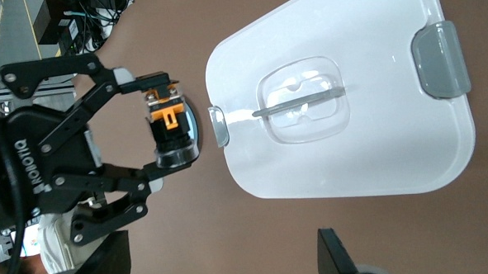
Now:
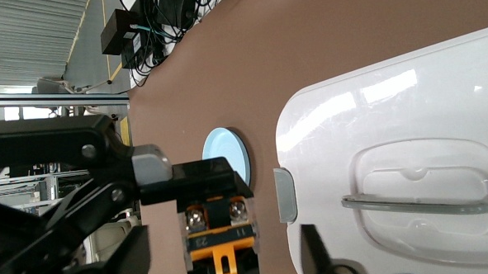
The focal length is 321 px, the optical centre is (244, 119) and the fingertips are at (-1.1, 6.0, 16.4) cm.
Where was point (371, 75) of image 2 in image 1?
[260, 24]
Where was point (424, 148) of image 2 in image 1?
[297, 68]
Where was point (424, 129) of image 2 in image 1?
[295, 55]
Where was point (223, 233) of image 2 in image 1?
[166, 102]
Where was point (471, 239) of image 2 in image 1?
[328, 119]
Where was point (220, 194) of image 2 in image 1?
[162, 84]
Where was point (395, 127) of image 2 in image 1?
[279, 58]
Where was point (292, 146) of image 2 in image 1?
[218, 87]
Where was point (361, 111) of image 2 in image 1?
[258, 51]
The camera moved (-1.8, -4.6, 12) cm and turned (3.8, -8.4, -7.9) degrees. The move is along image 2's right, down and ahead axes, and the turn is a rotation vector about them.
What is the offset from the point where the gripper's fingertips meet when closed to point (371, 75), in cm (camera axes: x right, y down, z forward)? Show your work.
In image 1: (260, 24)
Lens distortion: small
With the camera's turn undone = (260, 24) rotated by (-3.8, 8.4, 7.9) degrees = (319, 51)
Shift in x = 319 - 371 = -52 px
Pixels from centre = 319 - 244 = 75 px
Depth = (focal length * move right - pixels from centre * move ahead) / shift = (321 * (-1.8) - 75 * 12) / (-52) = (-577.8 - 900) / (-52) = -1477.8 / (-52) = 28.4 cm
Right of the camera = (x - centre x) * depth / focal length = (371 - 244) * 28.4 / 321 = 11.2 cm
Down from the camera = (y - centre y) * depth / focal length = (75 - 119) * 28.4 / 321 = -3.9 cm
From the fingertips = (right, down, depth) - fingertips = (11.2, -3.9, 28.4) - (-1.1, 6.0, 16.4) = (12.3, -9.9, 12.0) cm
Between the fingers? no
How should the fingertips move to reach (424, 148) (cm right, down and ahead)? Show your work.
In image 1: (297, 68)
Lens distortion: small
With the camera's turn undone = (297, 68) rotated by (-3.8, 8.4, 7.9) degrees = (352, 99)
Shift in x = 352 - 424 = -72 px
Pixels from centre = 352 - 244 = 108 px
Depth = (focal length * move right - pixels from centre * move ahead) / shift = (321 * (-1.8) - 108 * 12) / (-72) = (-577.8 - 1296) / (-72) = -1873.8 / (-72) = 26.0 cm
Right of the camera ~ 14.7 cm
Down from the camera ~ 2.4 cm
From the fingertips = (right, down, depth) - fingertips = (14.7, 2.4, 26.0) - (-1.1, 6.0, 16.4) = (15.8, -3.6, 9.6) cm
Between the fingers? no
